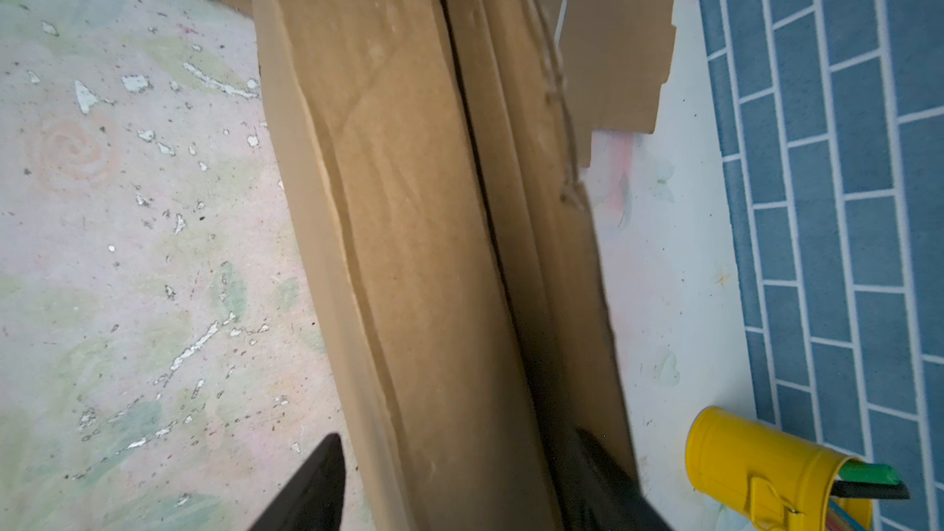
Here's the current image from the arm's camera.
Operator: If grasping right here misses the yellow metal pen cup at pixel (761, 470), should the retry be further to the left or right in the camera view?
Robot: Right
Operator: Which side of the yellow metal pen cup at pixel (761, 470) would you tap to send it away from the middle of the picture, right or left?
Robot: Left
